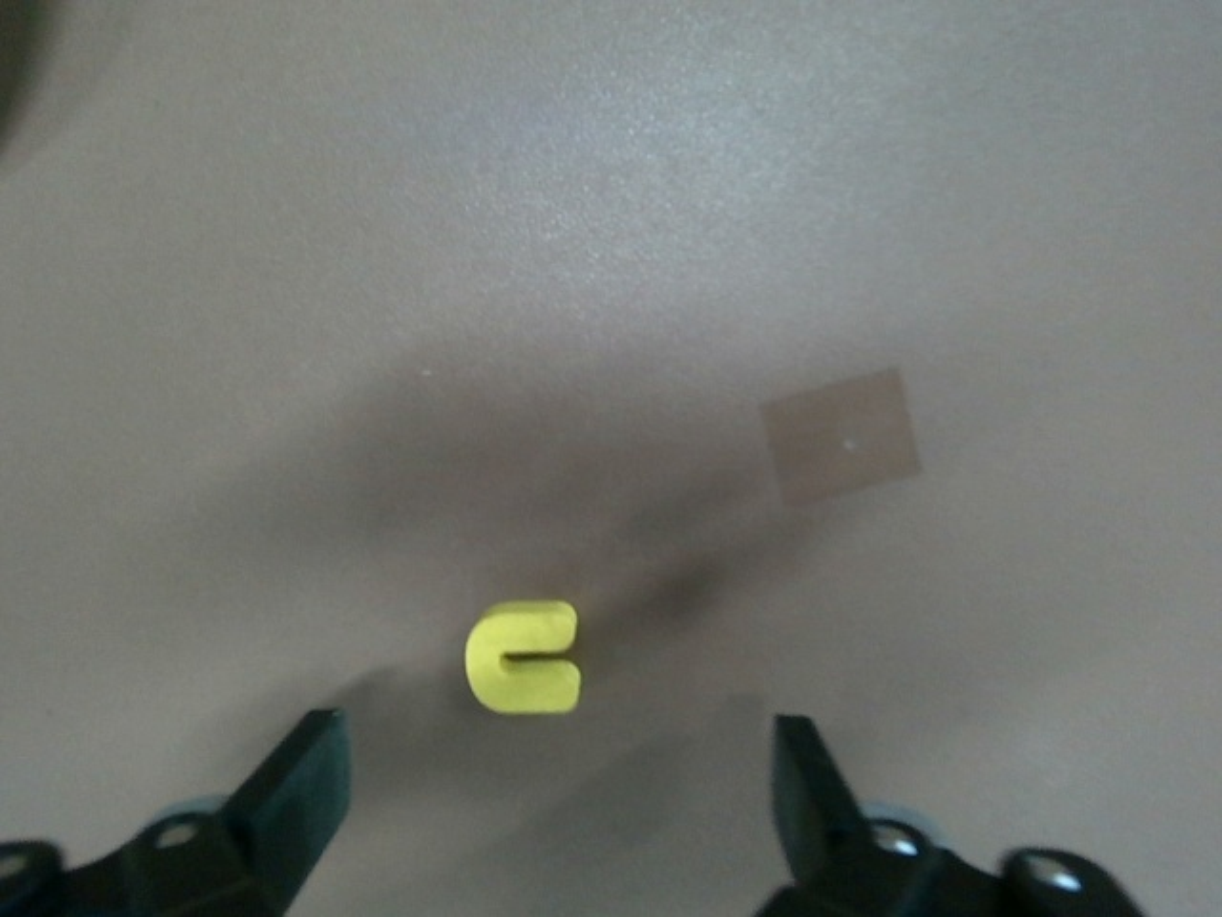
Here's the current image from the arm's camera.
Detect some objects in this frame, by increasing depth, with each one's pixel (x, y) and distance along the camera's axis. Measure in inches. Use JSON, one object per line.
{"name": "brown square patch", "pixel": [852, 434], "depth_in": 6.2}
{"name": "yellow letter c", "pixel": [505, 648], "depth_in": 6.4}

